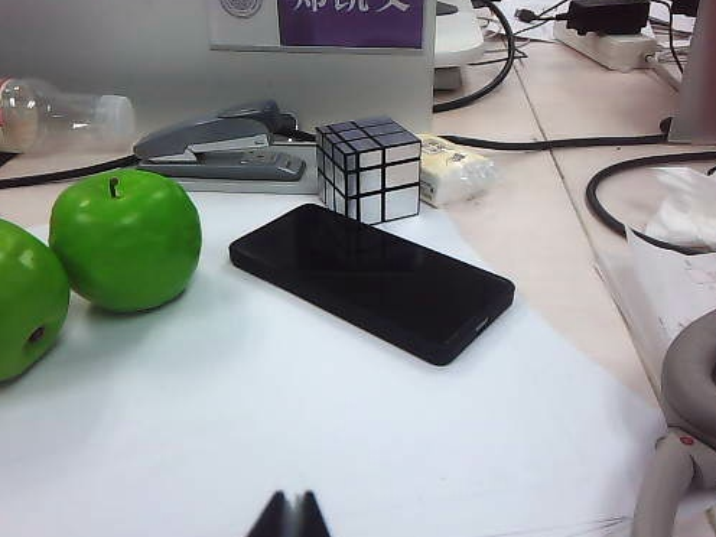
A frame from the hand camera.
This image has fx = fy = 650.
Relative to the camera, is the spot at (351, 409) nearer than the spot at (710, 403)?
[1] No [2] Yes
1
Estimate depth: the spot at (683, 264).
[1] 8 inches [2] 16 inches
2
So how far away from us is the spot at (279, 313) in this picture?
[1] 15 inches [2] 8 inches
1
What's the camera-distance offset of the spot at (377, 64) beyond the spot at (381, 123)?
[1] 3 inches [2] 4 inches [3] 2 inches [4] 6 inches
1
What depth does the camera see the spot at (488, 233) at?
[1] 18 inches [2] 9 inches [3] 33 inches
1
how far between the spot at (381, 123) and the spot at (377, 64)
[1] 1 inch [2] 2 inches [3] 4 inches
3
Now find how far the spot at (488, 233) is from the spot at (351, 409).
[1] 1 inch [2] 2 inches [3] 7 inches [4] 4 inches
3
